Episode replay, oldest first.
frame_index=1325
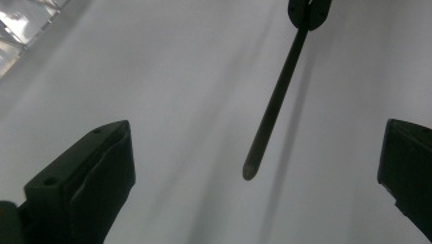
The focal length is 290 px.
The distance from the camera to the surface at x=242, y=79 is 21.0 cm.
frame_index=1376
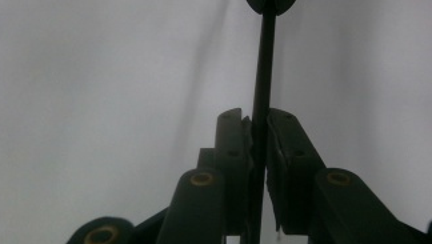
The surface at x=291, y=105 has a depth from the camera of 15.8 cm.
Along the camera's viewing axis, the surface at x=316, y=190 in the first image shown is 17.7 cm out.
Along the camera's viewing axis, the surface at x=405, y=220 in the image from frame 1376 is 14.4 cm out.
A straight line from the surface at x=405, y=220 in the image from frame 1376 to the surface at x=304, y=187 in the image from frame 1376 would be 10.7 cm long.
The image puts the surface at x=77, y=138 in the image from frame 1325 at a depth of 19.3 cm.
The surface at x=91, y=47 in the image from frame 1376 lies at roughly 16.5 cm from the camera.
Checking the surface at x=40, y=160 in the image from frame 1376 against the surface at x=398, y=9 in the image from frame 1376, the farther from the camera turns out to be the surface at x=398, y=9 in the image from frame 1376.
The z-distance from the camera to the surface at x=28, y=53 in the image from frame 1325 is 22.1 cm.
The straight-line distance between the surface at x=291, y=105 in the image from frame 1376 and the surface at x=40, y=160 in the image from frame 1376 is 13.3 cm.
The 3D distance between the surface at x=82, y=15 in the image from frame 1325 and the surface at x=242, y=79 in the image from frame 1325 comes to 14.2 cm.
